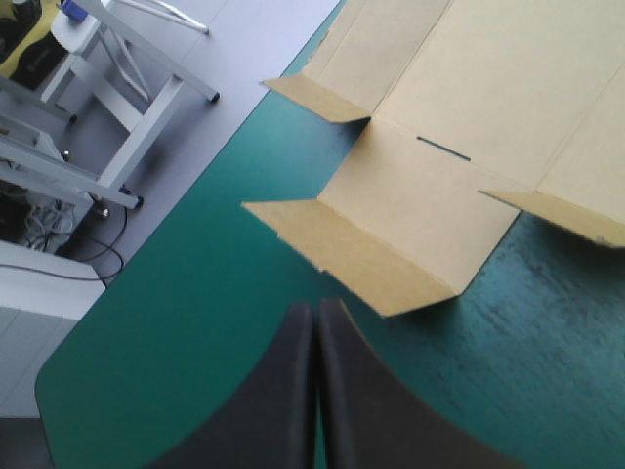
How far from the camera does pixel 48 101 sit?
2.573 metres

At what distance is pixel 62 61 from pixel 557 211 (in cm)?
336.0

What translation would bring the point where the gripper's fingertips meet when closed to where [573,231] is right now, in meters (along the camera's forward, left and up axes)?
(0.174, -0.158, 0.019)

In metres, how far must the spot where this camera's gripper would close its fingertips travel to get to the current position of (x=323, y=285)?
0.349

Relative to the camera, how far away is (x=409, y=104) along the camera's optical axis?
48.2 centimetres

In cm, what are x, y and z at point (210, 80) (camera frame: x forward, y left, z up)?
(213.0, 43.5, 57.0)

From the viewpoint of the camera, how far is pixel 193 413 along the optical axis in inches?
19.64

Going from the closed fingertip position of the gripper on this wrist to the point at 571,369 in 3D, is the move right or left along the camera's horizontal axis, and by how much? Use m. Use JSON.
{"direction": "right", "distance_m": 0.178}

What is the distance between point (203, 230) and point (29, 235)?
184.5 centimetres

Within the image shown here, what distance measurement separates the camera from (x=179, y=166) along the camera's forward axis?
202.8 cm

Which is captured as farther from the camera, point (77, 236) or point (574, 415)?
point (77, 236)

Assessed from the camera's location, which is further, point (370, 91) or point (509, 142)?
point (370, 91)

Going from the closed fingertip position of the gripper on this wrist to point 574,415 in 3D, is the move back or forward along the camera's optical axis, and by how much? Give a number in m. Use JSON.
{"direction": "forward", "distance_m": 0.205}

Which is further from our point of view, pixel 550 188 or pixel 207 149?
pixel 207 149

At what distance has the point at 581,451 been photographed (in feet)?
1.039

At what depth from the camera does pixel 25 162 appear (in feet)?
5.512

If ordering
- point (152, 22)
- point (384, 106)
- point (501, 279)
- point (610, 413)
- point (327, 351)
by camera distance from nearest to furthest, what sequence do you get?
point (327, 351) → point (610, 413) → point (501, 279) → point (384, 106) → point (152, 22)

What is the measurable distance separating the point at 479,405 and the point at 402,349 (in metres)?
0.071

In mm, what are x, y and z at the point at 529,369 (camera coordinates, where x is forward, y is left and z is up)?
(348, -157, -114)

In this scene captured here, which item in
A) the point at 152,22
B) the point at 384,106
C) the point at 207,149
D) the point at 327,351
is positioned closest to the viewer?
the point at 327,351

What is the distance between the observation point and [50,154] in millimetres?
2356

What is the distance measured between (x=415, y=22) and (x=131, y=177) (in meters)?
1.918

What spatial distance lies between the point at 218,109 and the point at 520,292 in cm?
180.3

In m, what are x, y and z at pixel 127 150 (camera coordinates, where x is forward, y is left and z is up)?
(1.951, 0.731, 0.238)

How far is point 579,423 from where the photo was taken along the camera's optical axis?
12.69 inches

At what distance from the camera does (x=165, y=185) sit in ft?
6.667

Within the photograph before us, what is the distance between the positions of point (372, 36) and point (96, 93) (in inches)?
82.41
